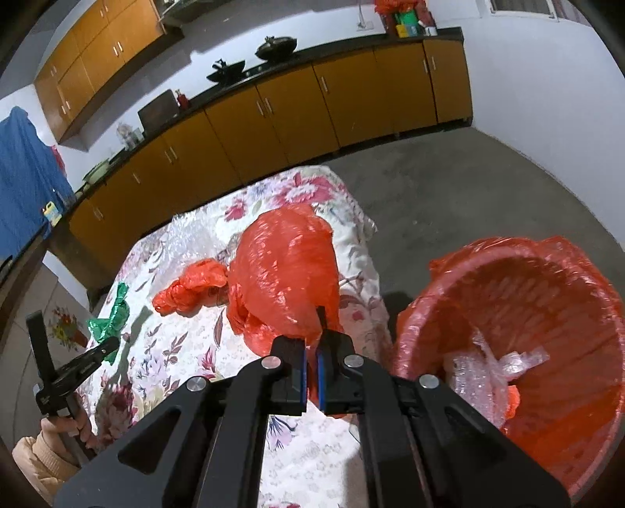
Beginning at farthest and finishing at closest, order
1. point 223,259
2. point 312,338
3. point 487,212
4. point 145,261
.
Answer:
point 487,212 → point 145,261 → point 223,259 → point 312,338

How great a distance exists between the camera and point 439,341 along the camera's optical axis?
0.648 ft

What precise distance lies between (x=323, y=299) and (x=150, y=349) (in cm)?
29.6

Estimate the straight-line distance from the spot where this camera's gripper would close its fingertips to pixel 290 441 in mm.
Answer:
110

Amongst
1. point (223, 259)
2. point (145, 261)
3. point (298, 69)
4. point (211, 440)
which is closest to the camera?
point (211, 440)

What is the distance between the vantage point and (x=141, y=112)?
1514mm

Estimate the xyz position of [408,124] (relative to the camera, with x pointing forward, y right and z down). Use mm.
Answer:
(1460, 697, -932)

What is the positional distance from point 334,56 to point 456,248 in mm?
1309

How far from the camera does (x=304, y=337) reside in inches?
3.60

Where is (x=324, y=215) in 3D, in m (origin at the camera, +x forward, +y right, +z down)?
(0.329, 0.017, -0.053)

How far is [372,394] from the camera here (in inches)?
2.40

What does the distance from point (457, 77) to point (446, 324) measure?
6.269 ft

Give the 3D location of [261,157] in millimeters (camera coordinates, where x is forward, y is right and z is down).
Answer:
(1555, -354, -665)

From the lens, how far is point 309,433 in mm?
144

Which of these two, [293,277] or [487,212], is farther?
[487,212]

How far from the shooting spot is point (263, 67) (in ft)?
4.198

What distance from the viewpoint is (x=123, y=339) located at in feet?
0.949

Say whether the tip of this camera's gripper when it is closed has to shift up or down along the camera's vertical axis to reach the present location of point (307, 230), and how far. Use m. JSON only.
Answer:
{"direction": "up", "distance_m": 0.049}

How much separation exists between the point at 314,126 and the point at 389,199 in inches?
29.57

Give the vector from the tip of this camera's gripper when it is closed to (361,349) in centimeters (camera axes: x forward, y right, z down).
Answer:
(5.6, 3.9, 4.3)

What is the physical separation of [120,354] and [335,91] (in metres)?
1.636

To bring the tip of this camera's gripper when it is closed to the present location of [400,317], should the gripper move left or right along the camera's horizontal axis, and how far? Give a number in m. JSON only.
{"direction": "right", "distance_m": 0.088}

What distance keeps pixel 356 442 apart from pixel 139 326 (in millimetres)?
352

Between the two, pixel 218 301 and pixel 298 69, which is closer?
pixel 218 301

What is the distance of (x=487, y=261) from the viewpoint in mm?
196

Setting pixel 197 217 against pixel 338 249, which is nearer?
pixel 338 249

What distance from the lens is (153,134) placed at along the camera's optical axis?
1296mm
